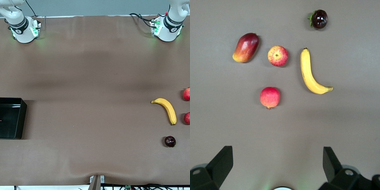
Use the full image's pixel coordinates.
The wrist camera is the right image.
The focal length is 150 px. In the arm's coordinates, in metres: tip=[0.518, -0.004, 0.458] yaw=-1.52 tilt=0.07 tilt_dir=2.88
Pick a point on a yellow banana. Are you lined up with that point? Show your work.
Yellow banana: pixel (309, 74)
Going straight down, the gripper lands at: (287, 94)
Gap right in the picture ~ 0.085 m
Gap up in the picture ~ 0.077 m
Picture right, in the arm's axes = (cos(yaw), sin(yaw)) = (cos(-1.52), sin(-1.52)) = (0.051, -0.999)
Picture up, in the arm's axes = (-sin(yaw), cos(yaw)) = (0.999, 0.051)
Move = gap right * picture right + gap up * picture up = 0.085 * (0.051, -0.999) + 0.077 * (0.999, 0.051) = (0.081, -0.081) m
Target = tip + move = (0.518, -0.004) + (0.081, -0.081) = (0.599, -0.085) m
Length of the move = sqrt(0.081**2 + (-0.081)**2) = 0.115 m
Lined up (within 0.02 m)? 0.115 >= 0.02, so no
